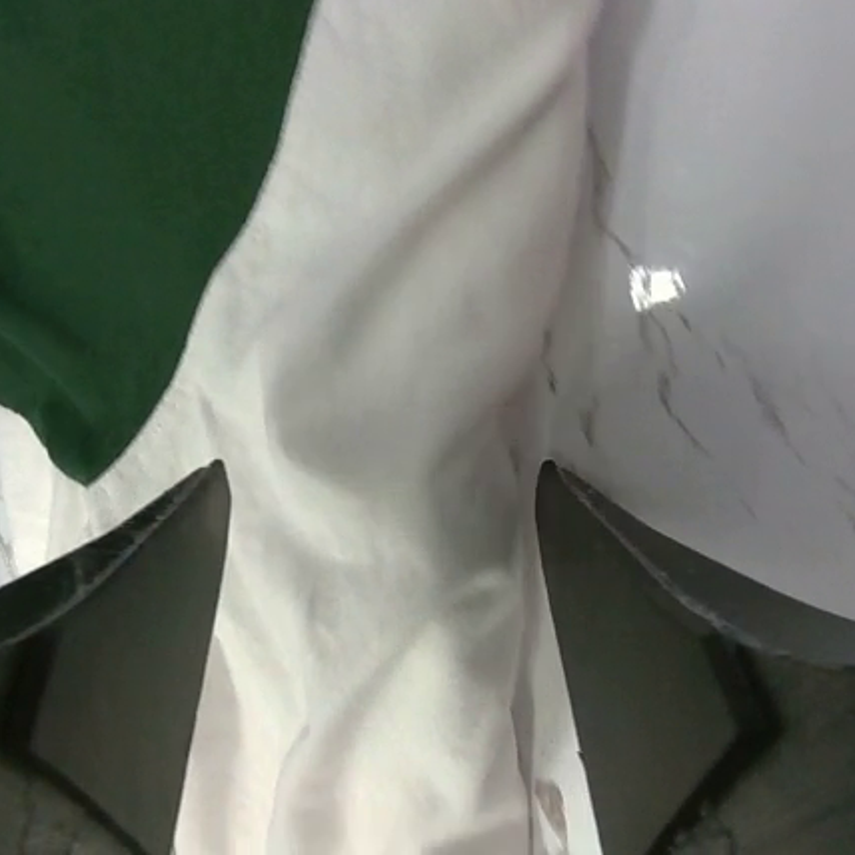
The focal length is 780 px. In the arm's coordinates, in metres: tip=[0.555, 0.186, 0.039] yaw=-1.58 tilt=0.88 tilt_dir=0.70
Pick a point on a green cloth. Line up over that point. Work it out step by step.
Green cloth: pixel (64, 114)
Where the gripper would land: (416, 469)
Error right in the picture: about -0.127 m
Error up in the picture: about 0.076 m
Picture right, in the arm's axes = (cos(yaw), sin(yaw)) = (cos(-1.58), sin(-1.58)) = (-0.009, -1.000)
Picture up, in the arm's axes = (-sin(yaw), cos(yaw)) = (1.000, -0.009)
Move = error right * picture right + error up * picture up = -0.127 * (-0.009, -1.000) + 0.076 * (1.000, -0.009) = (0.077, 0.126) m
Goal = tip + move = (0.555, 0.186) + (0.077, 0.126) = (0.632, 0.312) m
Length of the move = sqrt(0.077^2 + 0.126^2) = 0.148 m
Lined up to begin with (within 0.02 m)? 0.148 >= 0.02, so no
